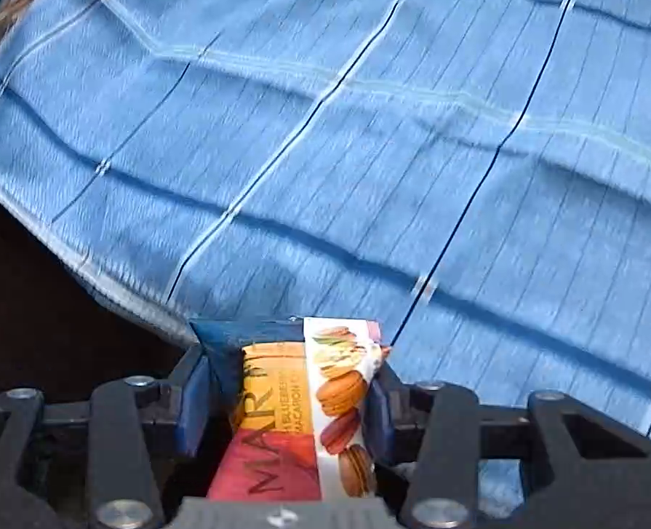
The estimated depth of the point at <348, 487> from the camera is twelve centimetres.
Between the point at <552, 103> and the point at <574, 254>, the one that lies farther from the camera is the point at <552, 103>.
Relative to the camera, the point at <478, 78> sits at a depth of twenty-eight centimetres.
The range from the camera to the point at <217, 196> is twenty-eight centimetres.
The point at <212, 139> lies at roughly thirty-one centimetres from the camera.
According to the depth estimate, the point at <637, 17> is twenty-seven centimetres from the camera.
